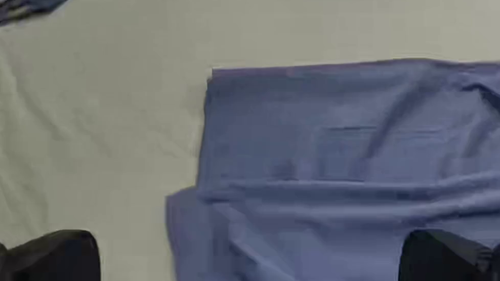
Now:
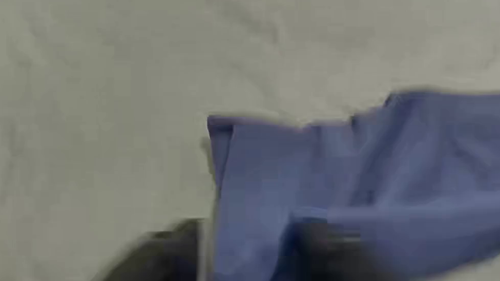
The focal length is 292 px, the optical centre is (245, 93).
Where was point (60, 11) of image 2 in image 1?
[16, 124]
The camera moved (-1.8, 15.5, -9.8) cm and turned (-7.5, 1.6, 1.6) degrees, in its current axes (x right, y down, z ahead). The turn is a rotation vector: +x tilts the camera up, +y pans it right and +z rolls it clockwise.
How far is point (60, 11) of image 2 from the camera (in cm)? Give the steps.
Same point in image 1: (16, 124)
Lens distortion: too large to triangulate
Estimated depth ≈ 43.4 cm
